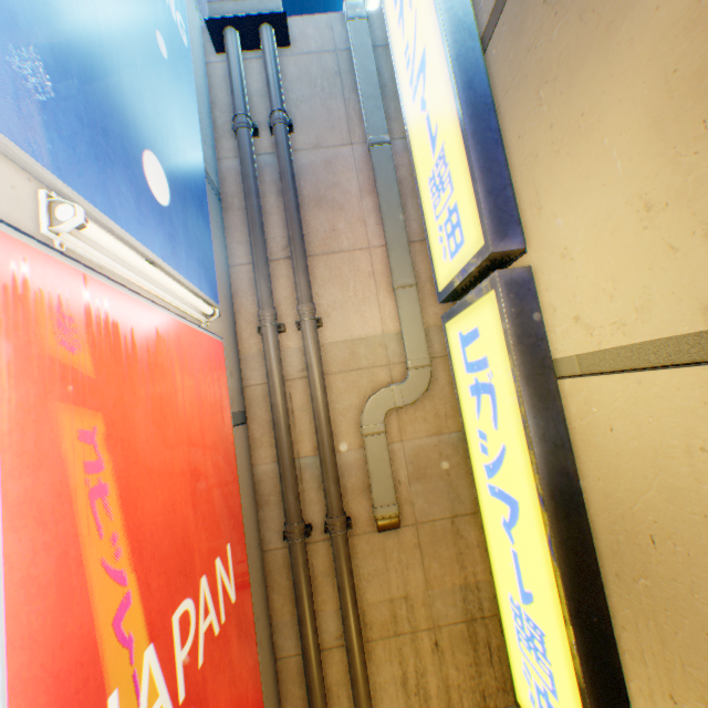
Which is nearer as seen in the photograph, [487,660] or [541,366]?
[541,366]

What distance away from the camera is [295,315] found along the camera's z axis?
4.75 meters

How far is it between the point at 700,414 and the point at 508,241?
1835mm

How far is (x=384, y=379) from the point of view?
15.4ft

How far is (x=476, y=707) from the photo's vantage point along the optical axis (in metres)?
4.23

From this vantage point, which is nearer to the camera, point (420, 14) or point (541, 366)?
point (541, 366)

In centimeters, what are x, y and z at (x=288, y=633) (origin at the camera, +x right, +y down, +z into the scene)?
(-79, 335, 425)

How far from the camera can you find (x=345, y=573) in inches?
158

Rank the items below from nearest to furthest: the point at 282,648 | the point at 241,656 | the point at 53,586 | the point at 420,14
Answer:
1. the point at 53,586
2. the point at 241,656
3. the point at 420,14
4. the point at 282,648

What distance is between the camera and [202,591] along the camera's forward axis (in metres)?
2.46

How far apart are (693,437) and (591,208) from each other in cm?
145

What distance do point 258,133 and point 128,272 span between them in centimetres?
397

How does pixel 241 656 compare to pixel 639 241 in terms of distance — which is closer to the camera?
pixel 639 241

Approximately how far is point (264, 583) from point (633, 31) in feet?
18.4

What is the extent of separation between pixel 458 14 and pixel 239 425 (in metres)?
4.71

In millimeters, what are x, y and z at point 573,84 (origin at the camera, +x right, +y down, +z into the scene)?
(1402, -1720, 2260)

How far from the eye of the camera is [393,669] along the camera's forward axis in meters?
4.25

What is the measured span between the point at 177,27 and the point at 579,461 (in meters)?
5.83

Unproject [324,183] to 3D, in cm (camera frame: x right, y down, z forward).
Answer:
(-42, -242, 502)

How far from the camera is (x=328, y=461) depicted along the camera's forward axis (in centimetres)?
416

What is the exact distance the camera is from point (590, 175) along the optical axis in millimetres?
2234

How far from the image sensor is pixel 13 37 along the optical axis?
1.50 meters

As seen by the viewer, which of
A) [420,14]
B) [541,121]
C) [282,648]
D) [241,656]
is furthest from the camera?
[282,648]
